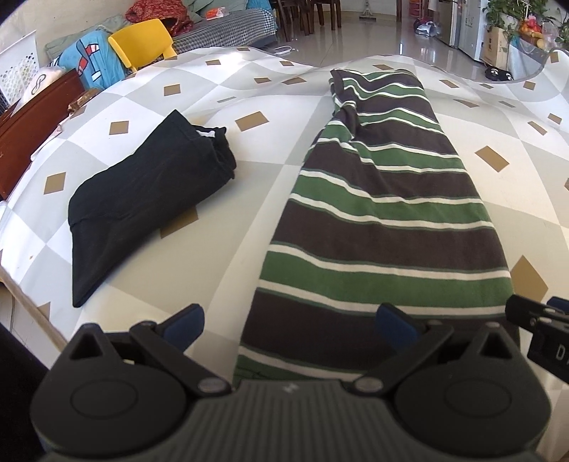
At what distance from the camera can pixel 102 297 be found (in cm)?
21.9

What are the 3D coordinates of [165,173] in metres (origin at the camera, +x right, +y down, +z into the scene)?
(-0.139, -0.081, 0.266)

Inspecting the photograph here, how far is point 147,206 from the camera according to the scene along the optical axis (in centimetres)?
24.4

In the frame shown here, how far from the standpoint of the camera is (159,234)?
0.244 meters

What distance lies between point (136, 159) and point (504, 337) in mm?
434

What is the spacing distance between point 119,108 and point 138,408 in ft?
2.171

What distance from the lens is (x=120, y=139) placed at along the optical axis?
0.432 meters

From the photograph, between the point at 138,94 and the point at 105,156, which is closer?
the point at 105,156

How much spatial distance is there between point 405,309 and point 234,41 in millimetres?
1679

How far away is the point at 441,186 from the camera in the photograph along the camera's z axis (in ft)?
0.734

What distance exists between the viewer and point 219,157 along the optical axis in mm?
265

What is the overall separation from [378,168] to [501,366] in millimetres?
227

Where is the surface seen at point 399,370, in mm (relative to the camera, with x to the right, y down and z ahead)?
(31, 36, 65)

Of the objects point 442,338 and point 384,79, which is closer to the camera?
point 442,338

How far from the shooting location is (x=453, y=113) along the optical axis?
0.331 meters

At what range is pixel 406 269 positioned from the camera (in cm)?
18.1

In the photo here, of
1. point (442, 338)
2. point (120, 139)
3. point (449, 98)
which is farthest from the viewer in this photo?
point (120, 139)

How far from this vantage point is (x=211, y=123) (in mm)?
378

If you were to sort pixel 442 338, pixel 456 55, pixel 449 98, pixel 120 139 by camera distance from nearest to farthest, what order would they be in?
1. pixel 442 338
2. pixel 449 98
3. pixel 120 139
4. pixel 456 55

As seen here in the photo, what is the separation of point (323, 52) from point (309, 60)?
257 millimetres

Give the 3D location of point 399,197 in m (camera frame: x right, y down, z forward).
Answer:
(0.099, -0.043, 0.222)

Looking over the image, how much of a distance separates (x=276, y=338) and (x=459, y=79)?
866 mm

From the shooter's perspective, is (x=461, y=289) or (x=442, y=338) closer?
(x=442, y=338)
